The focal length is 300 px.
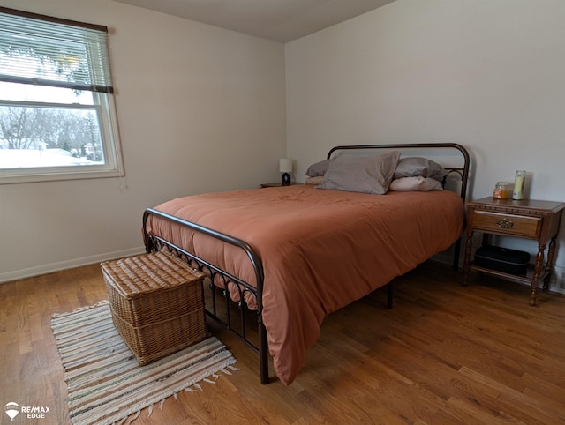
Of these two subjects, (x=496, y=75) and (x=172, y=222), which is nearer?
(x=172, y=222)

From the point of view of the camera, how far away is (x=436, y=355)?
1637 millimetres

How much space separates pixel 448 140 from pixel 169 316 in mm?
2689

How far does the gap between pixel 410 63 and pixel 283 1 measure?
134 centimetres

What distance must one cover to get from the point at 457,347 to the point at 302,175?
9.65 feet

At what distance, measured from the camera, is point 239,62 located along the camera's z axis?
3.74 meters

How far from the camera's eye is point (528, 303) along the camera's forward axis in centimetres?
216

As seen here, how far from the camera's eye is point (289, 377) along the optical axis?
49.4 inches

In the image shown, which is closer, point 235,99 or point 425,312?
point 425,312

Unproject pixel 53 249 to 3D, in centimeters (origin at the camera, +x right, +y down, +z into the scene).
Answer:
(-214, 34, 284)

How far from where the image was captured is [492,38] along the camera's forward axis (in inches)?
94.3

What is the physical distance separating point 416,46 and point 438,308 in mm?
2341

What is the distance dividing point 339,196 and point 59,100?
2639 mm

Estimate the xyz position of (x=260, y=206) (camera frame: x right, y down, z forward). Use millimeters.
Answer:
(-143, -38, 2002)

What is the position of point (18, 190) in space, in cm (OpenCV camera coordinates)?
(-228, -19, 262)

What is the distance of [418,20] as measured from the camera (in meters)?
2.79

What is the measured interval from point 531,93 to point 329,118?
1963mm

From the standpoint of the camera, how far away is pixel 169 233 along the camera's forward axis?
2.09 meters

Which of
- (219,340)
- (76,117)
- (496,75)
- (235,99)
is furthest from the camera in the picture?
(235,99)

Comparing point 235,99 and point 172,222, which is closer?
point 172,222

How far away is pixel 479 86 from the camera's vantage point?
8.25 ft

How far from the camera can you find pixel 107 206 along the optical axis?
10.1 ft

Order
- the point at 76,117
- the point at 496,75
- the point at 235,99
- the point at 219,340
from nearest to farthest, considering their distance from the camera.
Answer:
the point at 219,340
the point at 496,75
the point at 76,117
the point at 235,99
